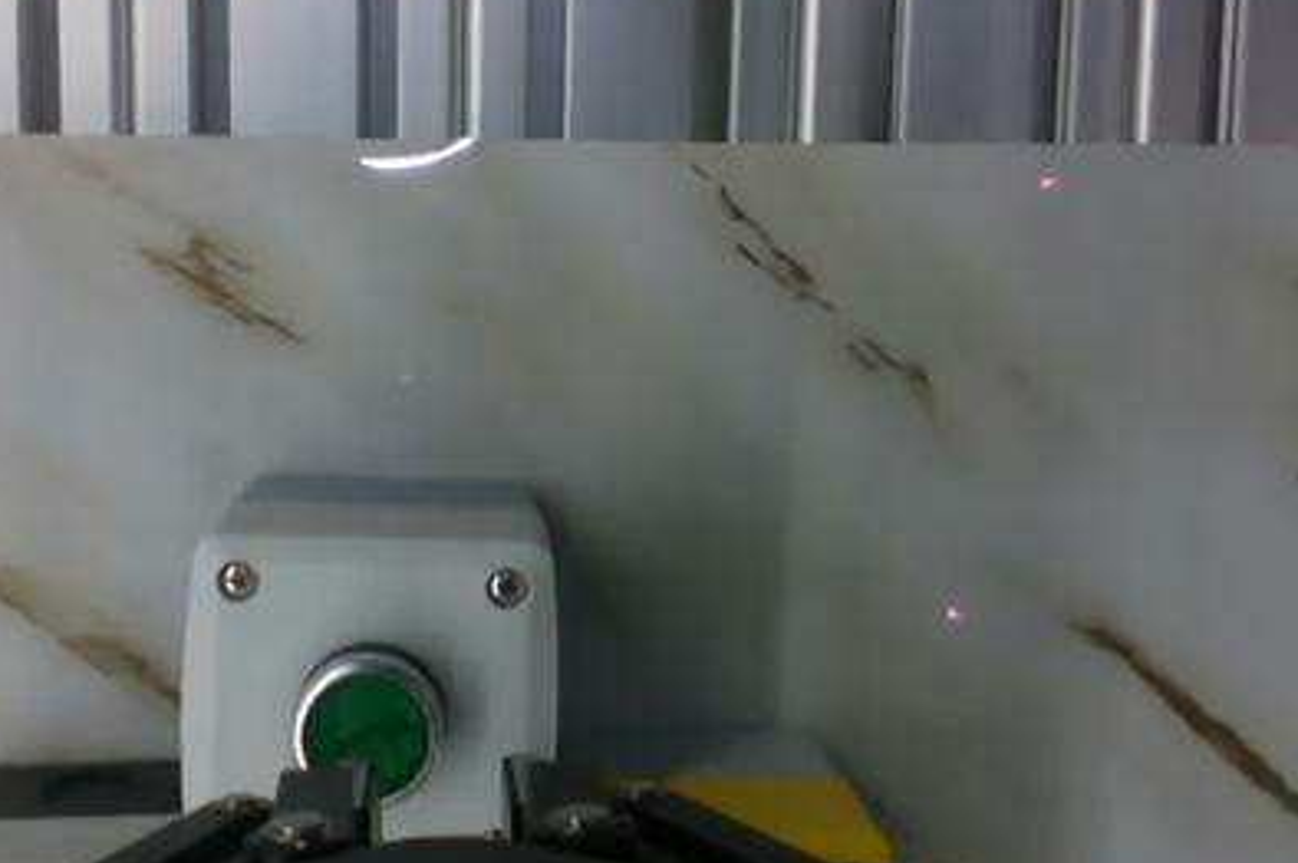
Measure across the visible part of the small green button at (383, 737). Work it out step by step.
Physical span ≈ 2.3 cm
Edges: (313, 707), (425, 755)
Apparent span = √((425 - 313)² + (755 - 707)²) = 122 px
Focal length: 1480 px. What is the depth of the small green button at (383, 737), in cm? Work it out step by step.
Distance = focal length · physical span / apparent span = 1480 · 2.3 / 122 = 27.9 cm
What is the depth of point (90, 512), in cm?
35.9
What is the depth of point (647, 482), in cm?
36.0
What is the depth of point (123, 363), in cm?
35.6
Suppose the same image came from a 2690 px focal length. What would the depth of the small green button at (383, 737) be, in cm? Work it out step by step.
Distance = focal length · physical span / apparent span = 2690 · 2.3 / 122 = 50.7 cm
